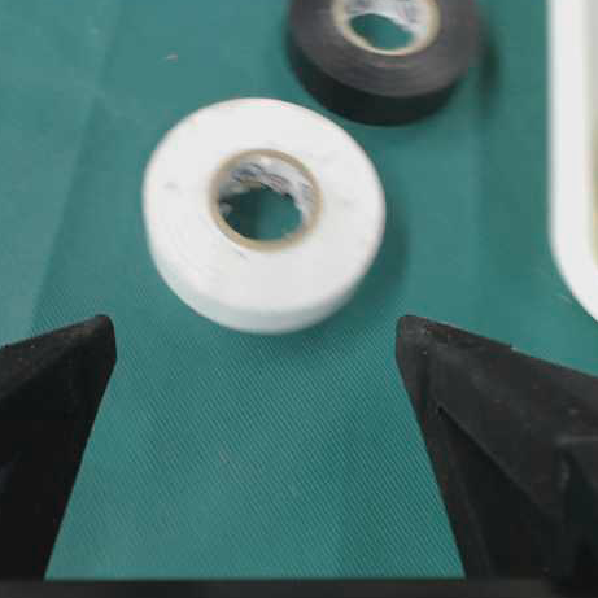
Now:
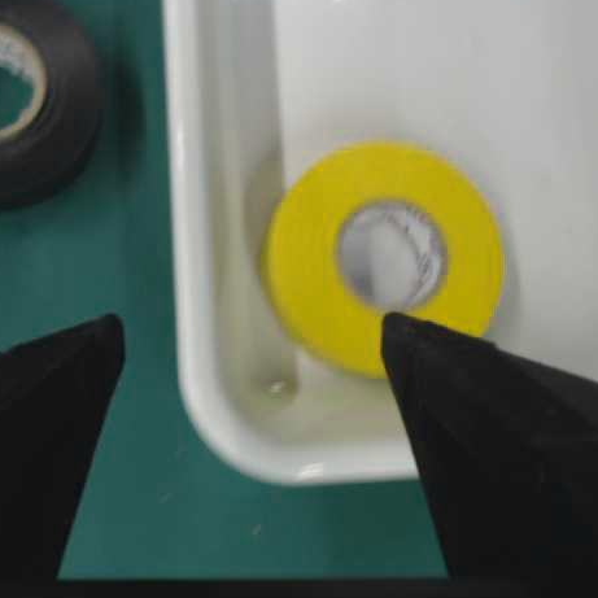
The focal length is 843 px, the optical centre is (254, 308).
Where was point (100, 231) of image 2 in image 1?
[456, 156]
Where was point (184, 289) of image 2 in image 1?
[560, 170]
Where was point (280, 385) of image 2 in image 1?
out of view
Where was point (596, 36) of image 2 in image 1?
out of view
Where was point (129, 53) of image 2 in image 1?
[494, 28]
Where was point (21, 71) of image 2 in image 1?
[406, 25]
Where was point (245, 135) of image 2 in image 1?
[591, 103]
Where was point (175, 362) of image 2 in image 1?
[512, 273]
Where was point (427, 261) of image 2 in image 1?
out of view
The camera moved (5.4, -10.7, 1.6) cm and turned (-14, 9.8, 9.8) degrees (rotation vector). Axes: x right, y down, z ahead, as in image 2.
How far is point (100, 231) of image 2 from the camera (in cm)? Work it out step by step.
In image 1: (456, 156)
Lens distortion: small
Without the rotation = (456, 156) rotated by (14, -9.8, -9.8) degrees = (270, -87)
Shift in y = -87 - 231 = -318 px
Pixels from centre = -87 - 308 = -395 px
Depth = (focal length * move down - pixels from centre * move ahead) / shift = (843 * (-10.7) - (-395) * 1.6) / (-318) = (-9020.1 - (-632)) / (-318) = -8388.1 / (-318) = 26.4 cm
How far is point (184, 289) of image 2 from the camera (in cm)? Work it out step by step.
In image 1: (560, 170)
Lens distortion: small
Without the rotation = (560, 170) rotated by (14, -9.8, -9.8) degrees = (376, -84)
Shift in y = -84 - 289 = -373 px
Pixels from centre = -84 - 308 = -392 px
Depth = (focal length * move down - pixels from centre * move ahead) / shift = (843 * (-10.7) - (-392) * 1.6) / (-373) = (-9020.1 - (-627.2)) / (-373) = -8392.9 / (-373) = 22.5 cm
